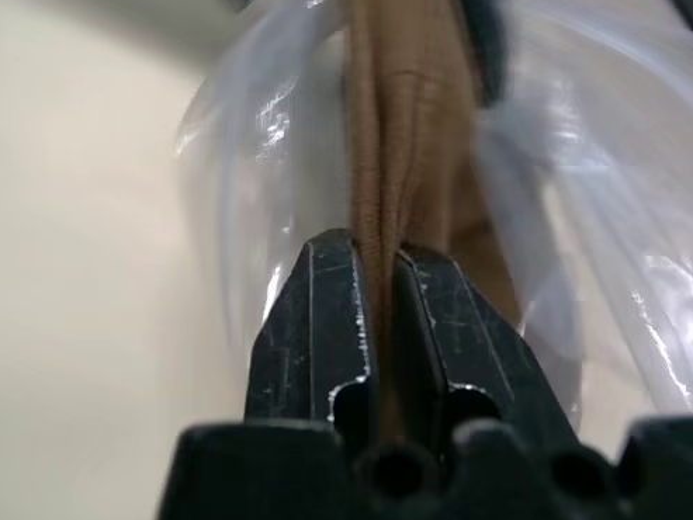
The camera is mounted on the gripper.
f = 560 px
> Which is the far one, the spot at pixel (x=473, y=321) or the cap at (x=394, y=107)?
the cap at (x=394, y=107)
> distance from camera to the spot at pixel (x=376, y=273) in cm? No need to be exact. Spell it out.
nine centimetres
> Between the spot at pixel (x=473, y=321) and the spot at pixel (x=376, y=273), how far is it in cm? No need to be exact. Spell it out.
two centimetres
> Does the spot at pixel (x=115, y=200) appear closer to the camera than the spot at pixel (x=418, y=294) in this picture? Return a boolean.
false
